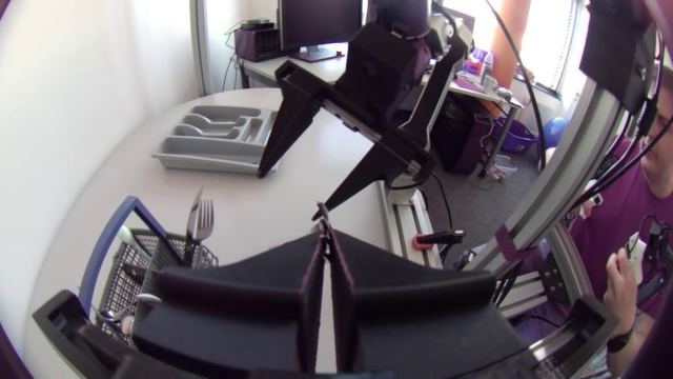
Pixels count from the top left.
> Estimate depth: the grey organizer @ (x=216, y=138). (in inches) Round it.
Somewhere near 23 inches.
> I'm trying to figure out if point (x=450, y=103) or point (x=226, y=28) is closer to the camera. Which?
Looks like point (x=226, y=28).
> Can you tell how much farther the camera is from point (x=292, y=201) than from point (x=271, y=323)? (in inches) Round it.
Estimated 19 inches.
> distance from the grey organizer @ (x=216, y=138) to point (x=271, y=323)? (in inches) Round it.
Looks like 25 inches.
> Need depth of point (x=340, y=7) from the camera. (in inches) Round it.
49 inches, roughly.
> Please report the distance between the lens and point (x=489, y=255). (in inches) Round it.
That's 7 inches.
> How far apart, point to point, are point (x=292, y=201) and point (x=226, y=28)? (in inches) Round it.
approx 61 inches
